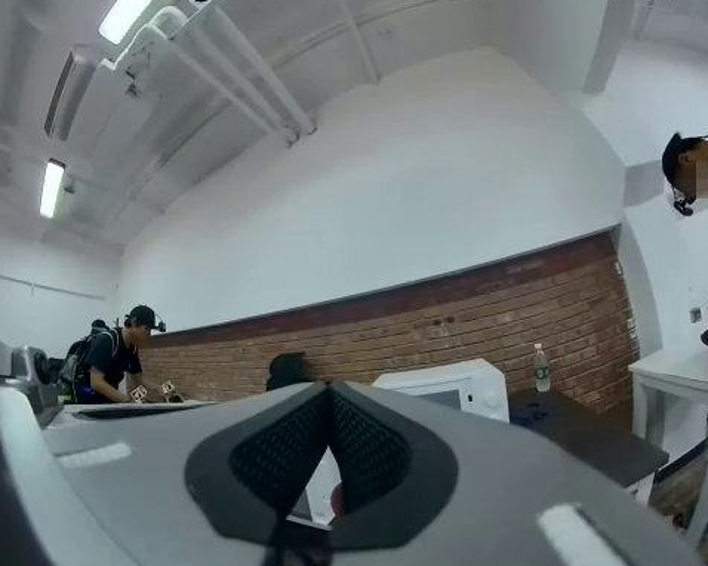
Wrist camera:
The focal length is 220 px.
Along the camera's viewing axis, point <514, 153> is 1.024 m out.
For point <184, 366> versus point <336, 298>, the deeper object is point <184, 366>.
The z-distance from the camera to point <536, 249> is 0.945 m.
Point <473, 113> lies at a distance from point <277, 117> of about 1.405 m.
